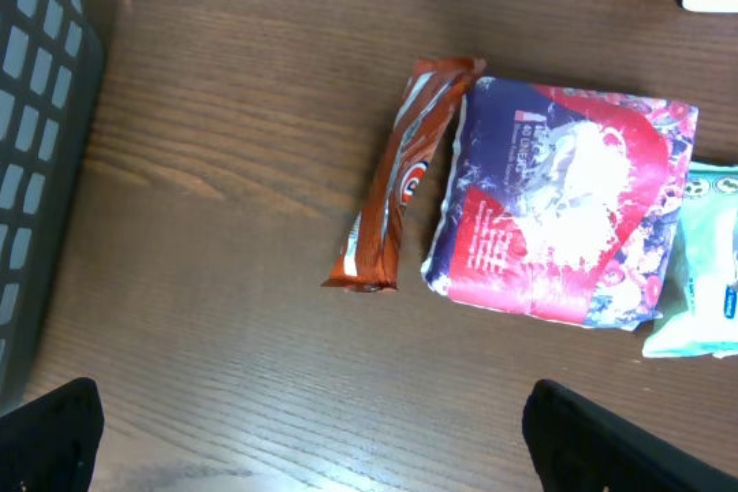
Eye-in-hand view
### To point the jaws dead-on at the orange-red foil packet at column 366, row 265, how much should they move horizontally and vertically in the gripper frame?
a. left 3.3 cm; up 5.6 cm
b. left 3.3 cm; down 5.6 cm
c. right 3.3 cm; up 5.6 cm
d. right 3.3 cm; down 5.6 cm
d

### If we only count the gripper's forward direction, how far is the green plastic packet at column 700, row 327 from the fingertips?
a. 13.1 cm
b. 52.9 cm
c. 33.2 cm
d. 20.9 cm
a

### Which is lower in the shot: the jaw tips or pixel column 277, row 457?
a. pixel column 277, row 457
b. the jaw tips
a

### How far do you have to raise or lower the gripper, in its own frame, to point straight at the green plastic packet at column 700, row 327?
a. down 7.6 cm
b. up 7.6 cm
a

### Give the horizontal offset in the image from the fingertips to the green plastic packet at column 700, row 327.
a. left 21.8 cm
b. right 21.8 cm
b

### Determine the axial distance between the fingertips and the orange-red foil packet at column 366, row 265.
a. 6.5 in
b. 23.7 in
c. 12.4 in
a

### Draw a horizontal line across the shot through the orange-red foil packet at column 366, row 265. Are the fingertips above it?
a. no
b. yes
a

